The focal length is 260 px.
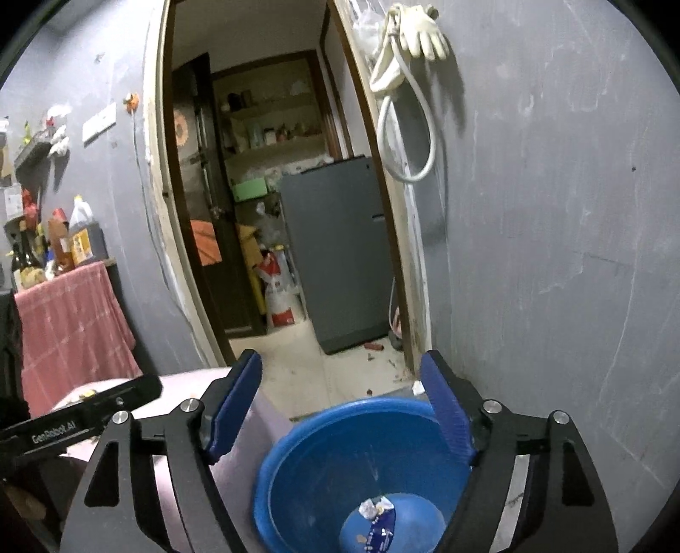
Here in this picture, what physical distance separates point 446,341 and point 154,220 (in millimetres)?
1063

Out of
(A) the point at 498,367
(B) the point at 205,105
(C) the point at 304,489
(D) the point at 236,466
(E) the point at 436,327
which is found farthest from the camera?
(B) the point at 205,105

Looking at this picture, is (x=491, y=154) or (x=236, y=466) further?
(x=491, y=154)

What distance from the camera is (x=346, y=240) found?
44.18 inches

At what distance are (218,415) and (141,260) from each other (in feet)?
2.71

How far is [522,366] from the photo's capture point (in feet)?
1.66

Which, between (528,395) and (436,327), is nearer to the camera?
(528,395)

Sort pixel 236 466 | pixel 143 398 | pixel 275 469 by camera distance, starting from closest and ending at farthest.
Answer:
pixel 143 398 → pixel 236 466 → pixel 275 469

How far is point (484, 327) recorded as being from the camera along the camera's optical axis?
2.177ft

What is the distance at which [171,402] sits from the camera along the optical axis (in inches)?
11.08

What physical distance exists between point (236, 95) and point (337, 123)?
2.925 feet

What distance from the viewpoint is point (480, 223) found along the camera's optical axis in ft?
1.90

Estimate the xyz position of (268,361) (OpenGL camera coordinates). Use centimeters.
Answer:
(-36.6, -42.0, -133.5)

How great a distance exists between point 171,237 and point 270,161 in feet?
4.60

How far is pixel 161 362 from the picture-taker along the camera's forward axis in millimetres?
737

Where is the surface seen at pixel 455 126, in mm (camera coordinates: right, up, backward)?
(306, 405, -535)

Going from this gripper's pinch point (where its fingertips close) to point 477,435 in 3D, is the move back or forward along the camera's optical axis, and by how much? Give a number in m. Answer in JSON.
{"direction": "back", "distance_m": 0.064}

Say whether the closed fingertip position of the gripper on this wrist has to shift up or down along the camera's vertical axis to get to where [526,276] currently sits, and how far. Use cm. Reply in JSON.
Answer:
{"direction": "up", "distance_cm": 5.2}

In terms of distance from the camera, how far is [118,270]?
0.64 m

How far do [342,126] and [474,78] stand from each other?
145.6 centimetres

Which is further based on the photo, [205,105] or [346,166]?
[205,105]

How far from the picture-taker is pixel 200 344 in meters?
0.76

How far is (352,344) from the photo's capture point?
4.150 ft

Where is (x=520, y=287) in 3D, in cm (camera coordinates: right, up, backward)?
(41.3, -0.8, -48.1)

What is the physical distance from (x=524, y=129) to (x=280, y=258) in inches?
60.70

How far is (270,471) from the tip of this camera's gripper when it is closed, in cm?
25.8

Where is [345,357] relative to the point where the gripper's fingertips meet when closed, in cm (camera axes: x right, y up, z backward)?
(4.0, -31.9, -109.2)
